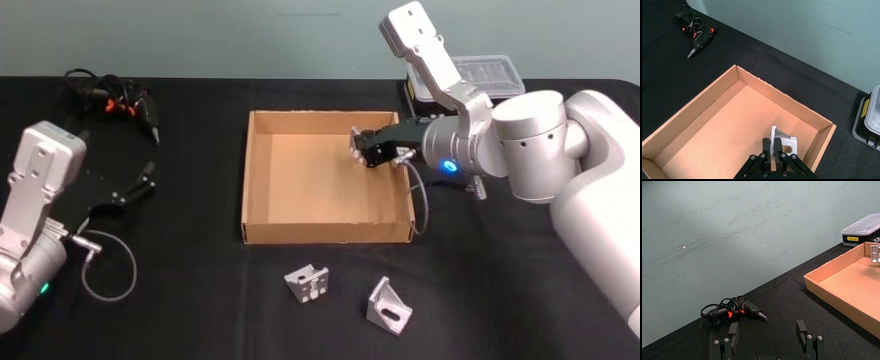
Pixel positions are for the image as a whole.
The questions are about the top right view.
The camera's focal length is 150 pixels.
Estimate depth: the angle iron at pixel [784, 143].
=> Roughly 16.0 cm.
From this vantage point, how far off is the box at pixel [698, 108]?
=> Roughly 24.9 cm.
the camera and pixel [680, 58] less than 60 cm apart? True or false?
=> True.
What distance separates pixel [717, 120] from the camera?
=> Roughly 25.5 cm.
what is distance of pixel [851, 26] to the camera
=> Roughly 47.3 cm.
